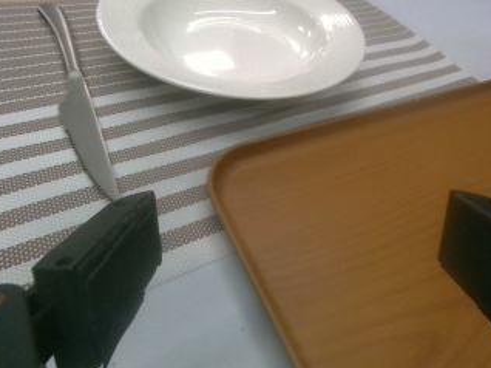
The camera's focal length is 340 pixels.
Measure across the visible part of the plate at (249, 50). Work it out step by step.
True size ≈ 18.4 cm
Opposite edges: (115, 49), (363, 49)
Size in pixels = 363 - 115 = 248 px
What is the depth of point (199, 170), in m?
0.209
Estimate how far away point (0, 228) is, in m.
0.165
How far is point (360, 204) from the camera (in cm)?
20.7
